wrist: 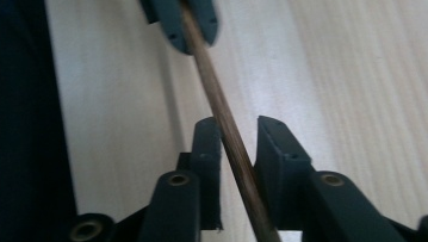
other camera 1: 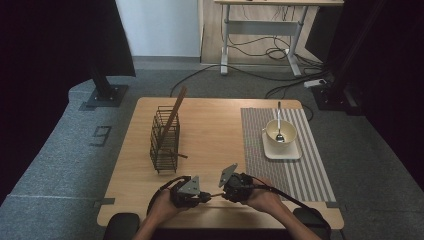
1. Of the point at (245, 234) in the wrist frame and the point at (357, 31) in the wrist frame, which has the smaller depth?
Of the two, the point at (245, 234) in the wrist frame and the point at (357, 31) in the wrist frame, the one nearest the camera is the point at (245, 234) in the wrist frame.
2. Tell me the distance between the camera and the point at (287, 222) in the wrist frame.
The picture puts the point at (287, 222) in the wrist frame at a depth of 7.9 cm.
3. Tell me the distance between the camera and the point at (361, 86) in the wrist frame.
The range from the camera to the point at (361, 86) in the wrist frame is 16.8 cm.
